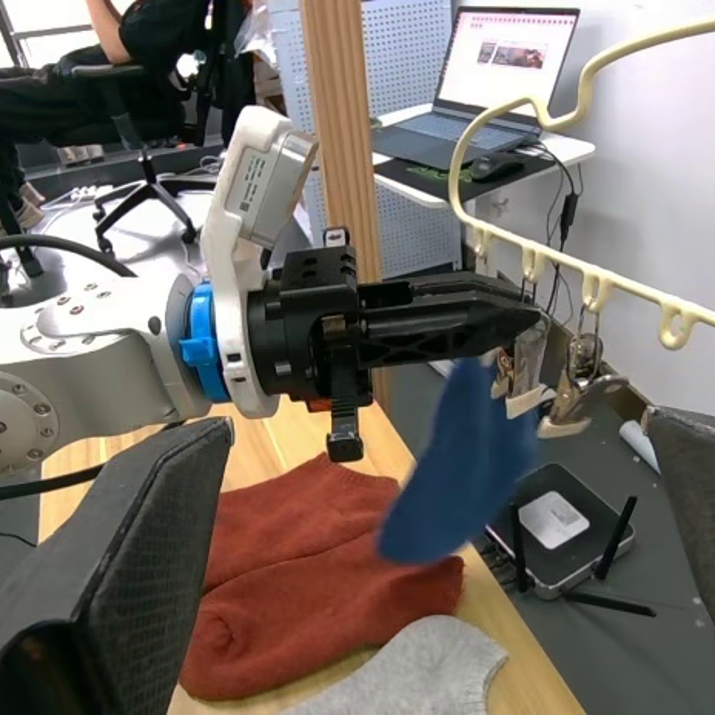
In a horizontally flipped print of this photo, which half, left or right, should you tell a friend to check for the laptop?
=> left
If this photo were mirrored left to right, would the laptop end up on the right half?
=> no
Reading the photo left to right like a line of English text, do you come to the small white box at x=552, y=524 before or after the photo's centre?
=> after
